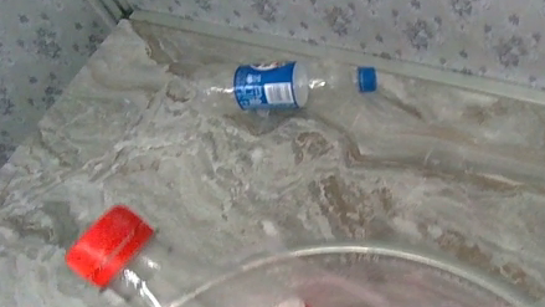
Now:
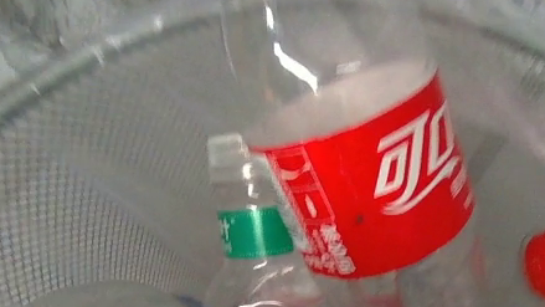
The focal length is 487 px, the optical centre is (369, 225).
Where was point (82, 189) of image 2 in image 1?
out of view
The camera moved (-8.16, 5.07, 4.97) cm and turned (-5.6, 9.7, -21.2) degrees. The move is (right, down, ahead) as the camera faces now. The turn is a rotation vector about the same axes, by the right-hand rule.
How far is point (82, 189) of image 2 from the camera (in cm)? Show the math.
Match in image 1: out of view, so can't triangulate
Depth ≈ 16.4 cm
